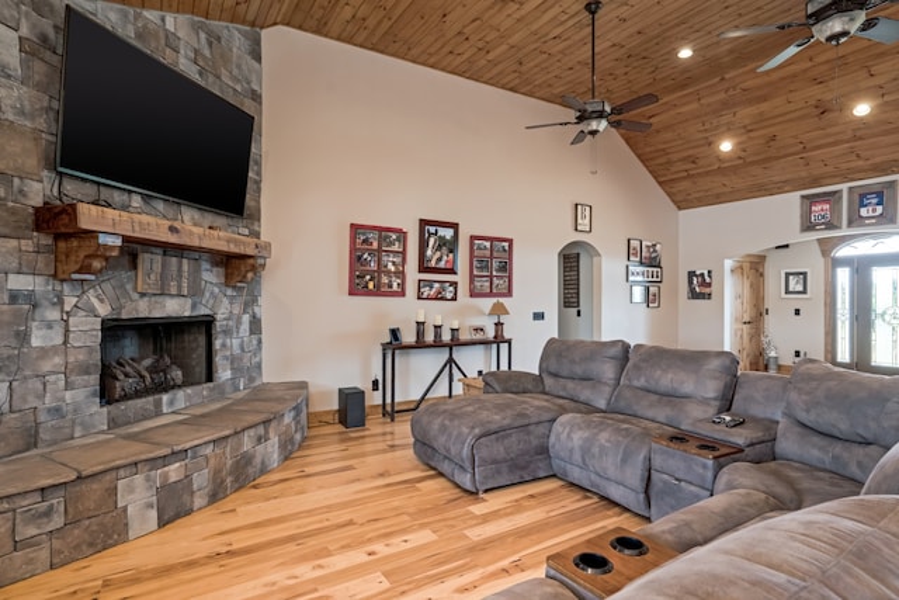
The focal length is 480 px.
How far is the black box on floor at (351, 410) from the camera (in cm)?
466.0
